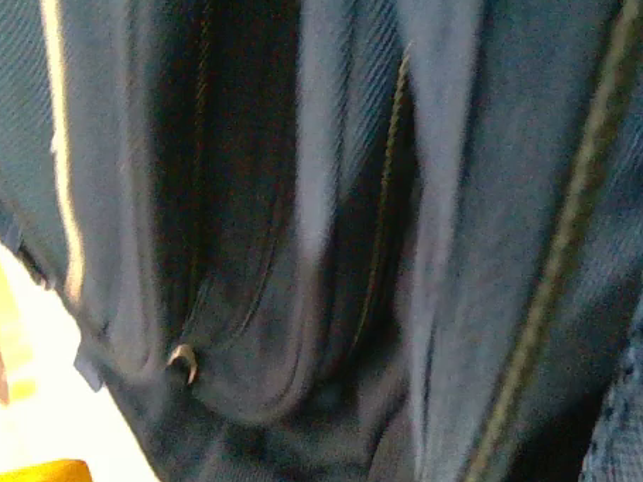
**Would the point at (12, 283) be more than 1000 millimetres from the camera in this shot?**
no

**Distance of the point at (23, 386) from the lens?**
459 millimetres

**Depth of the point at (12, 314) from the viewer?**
435 millimetres

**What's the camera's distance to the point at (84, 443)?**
417 millimetres

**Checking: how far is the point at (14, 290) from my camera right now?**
432 millimetres

